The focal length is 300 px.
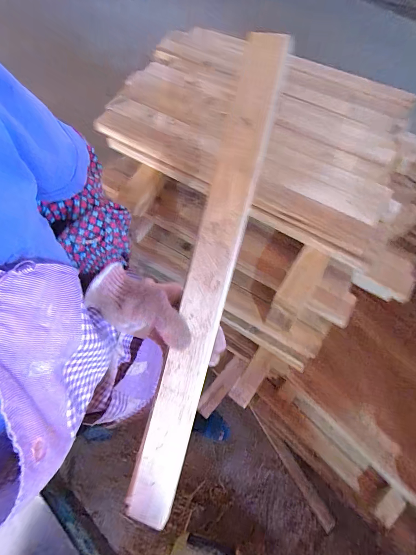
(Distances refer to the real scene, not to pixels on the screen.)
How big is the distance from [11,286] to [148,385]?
1.319 feet

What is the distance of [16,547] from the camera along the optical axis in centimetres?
40.1

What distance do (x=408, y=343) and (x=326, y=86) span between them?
69.7 centimetres

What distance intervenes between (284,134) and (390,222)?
23.0 cm

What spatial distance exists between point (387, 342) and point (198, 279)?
0.746 metres

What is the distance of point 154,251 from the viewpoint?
0.594 metres

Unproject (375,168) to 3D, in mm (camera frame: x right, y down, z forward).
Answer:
(272, -177, 486)

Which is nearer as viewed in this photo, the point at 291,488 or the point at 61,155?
the point at 61,155

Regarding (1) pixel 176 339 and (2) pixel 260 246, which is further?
(2) pixel 260 246

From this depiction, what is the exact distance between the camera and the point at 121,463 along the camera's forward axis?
1.183 m

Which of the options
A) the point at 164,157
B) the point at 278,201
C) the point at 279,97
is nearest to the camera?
the point at 278,201

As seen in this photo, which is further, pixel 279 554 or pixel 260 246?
pixel 279 554

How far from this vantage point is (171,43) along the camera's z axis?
2.187ft

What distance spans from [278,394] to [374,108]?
0.710m

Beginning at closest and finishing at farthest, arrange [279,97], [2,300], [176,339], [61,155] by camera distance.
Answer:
[2,300]
[61,155]
[176,339]
[279,97]

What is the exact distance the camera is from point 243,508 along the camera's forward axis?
1.119m

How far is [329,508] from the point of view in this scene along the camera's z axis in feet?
3.643

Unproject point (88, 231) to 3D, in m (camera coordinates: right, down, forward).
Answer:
(-0.133, -0.051, 0.333)

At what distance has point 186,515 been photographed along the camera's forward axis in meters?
1.081

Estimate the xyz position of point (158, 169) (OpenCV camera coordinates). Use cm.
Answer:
(-8.8, -19.1, 53.1)

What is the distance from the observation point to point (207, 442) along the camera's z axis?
119.9 cm

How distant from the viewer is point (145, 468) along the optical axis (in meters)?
0.315
